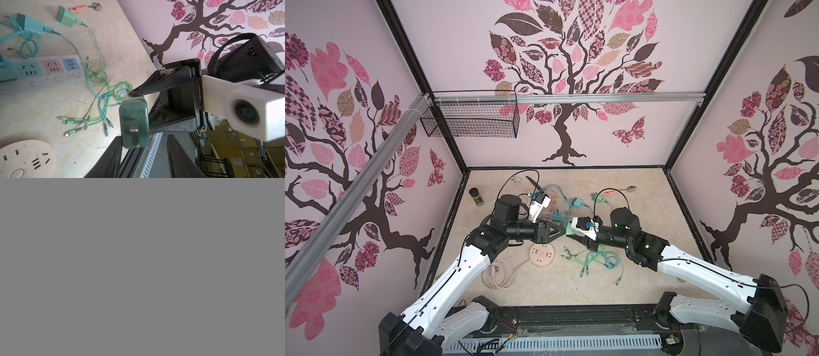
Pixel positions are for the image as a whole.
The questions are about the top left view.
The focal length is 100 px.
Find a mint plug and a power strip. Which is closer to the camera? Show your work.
Mint plug: pixel (134, 123), depth ~ 9.1 cm
Power strip: pixel (46, 80), depth ~ 23.6 cm
Compare the depths: 9.1 < 23.6
Closer: mint plug
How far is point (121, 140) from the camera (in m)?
0.093
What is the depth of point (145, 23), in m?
0.719
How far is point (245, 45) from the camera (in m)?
0.147
